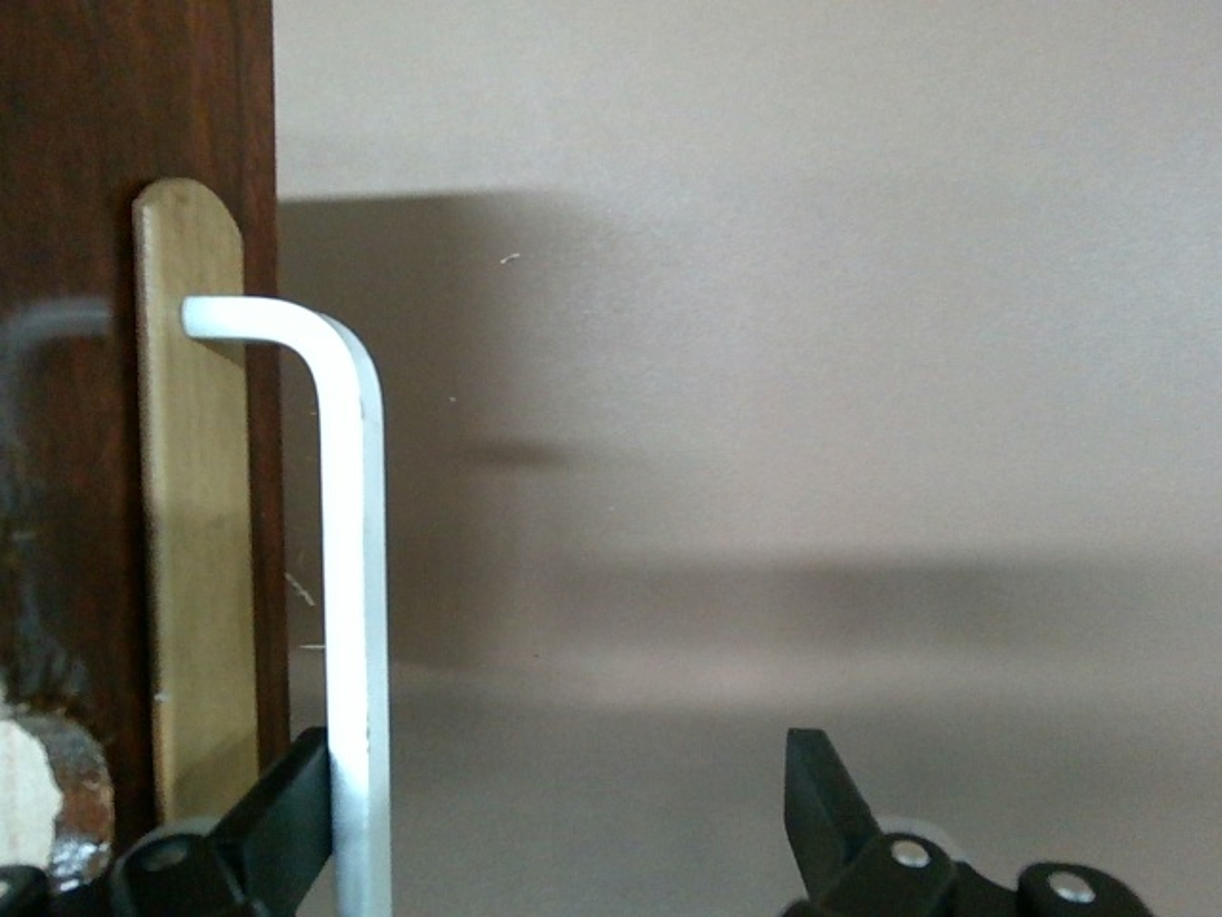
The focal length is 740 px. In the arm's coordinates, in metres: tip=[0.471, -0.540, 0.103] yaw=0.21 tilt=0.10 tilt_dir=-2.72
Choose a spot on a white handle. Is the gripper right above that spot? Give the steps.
White handle: pixel (333, 352)
Going straight down, the gripper lands at: (619, 602)
Gap right in the picture ≈ -0.034 m
Gap up in the picture ≈ 0.087 m
Picture right, in the arm's axes = (cos(yaw), sin(yaw)) = (cos(0.21), sin(0.21)) = (0.978, 0.208)
Picture up, in the arm's axes = (-sin(yaw), cos(yaw)) = (-0.208, 0.978)
Move = gap right · picture right + gap up · picture up = -0.034 · (0.978, 0.208) + 0.087 · (-0.208, 0.978) = (-0.051, 0.078) m
New position = tip + move = (0.471, -0.540) + (-0.051, 0.078) = (0.420, -0.462) m
Distance to move = √((-0.051)² + 0.078²) = 0.093 m
Lined up (within 0.02 m)? 0.093 ≥ 0.02, so no
